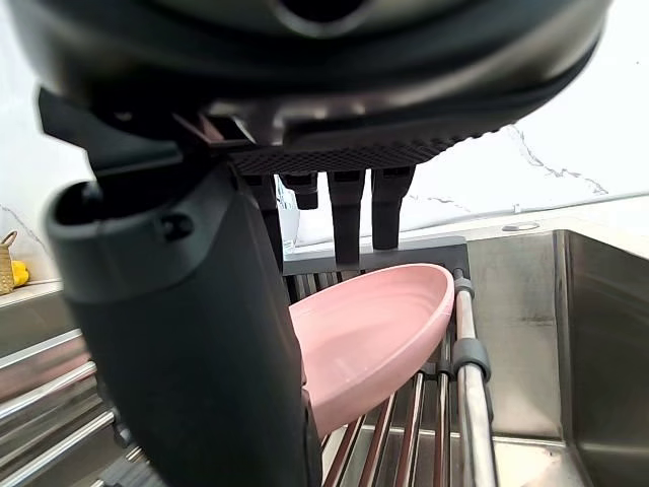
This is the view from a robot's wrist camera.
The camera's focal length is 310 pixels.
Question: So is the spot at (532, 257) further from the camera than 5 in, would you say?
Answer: Yes

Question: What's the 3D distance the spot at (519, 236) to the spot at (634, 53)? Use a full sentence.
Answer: The distance of the spot at (519, 236) from the spot at (634, 53) is about 10.9 in.

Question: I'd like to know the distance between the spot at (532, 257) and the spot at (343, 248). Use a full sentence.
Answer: A string stretched from the spot at (532, 257) to the spot at (343, 248) would measure 7.2 in.

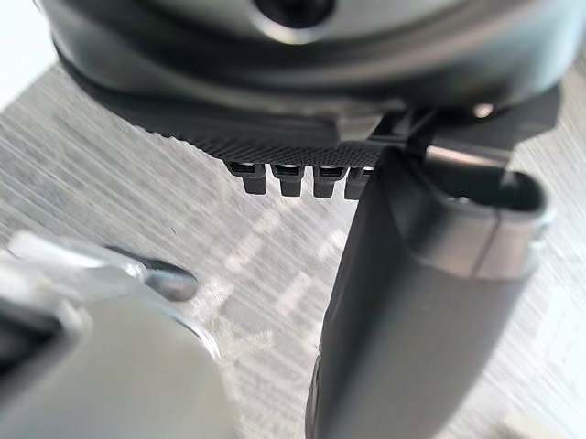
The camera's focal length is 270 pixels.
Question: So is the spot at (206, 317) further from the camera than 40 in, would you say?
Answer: No

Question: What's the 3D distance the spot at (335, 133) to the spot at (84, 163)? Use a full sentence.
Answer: The distance of the spot at (335, 133) from the spot at (84, 163) is about 24.7 in.

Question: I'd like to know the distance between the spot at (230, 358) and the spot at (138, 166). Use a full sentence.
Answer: A string stretched from the spot at (230, 358) to the spot at (138, 166) would measure 17.5 in.

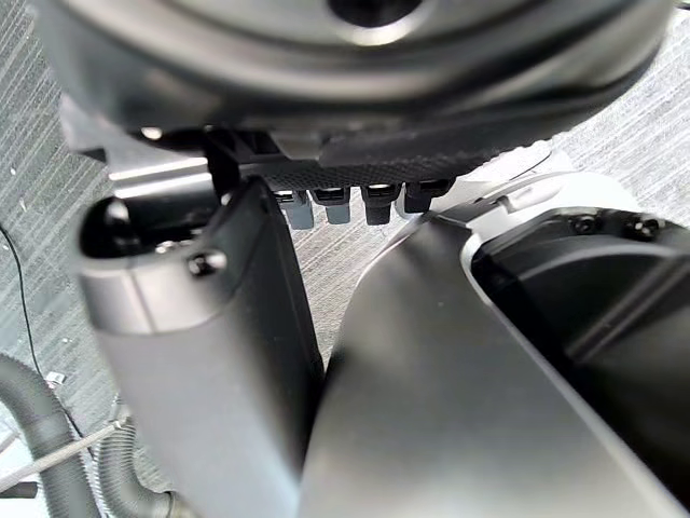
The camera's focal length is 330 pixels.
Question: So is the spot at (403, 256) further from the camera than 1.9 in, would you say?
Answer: Yes

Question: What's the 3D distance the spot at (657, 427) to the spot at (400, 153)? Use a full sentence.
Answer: The distance of the spot at (657, 427) from the spot at (400, 153) is about 2.8 in.

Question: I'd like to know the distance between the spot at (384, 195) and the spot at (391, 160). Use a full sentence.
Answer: A string stretched from the spot at (384, 195) to the spot at (391, 160) would measure 2.4 in.

